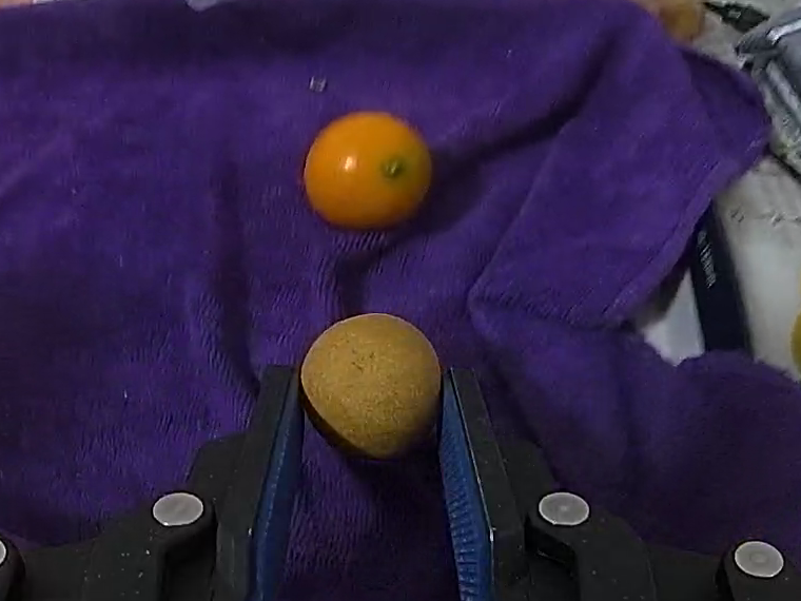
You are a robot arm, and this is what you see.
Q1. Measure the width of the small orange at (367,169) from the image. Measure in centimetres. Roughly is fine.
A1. Best guess: 3cm.

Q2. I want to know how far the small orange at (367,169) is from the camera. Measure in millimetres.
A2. The small orange at (367,169) sits about 163mm away.

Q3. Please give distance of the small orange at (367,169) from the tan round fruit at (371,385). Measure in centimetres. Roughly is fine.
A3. That's roughly 7cm.

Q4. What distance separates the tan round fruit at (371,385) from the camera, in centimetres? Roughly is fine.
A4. It's about 11cm away.

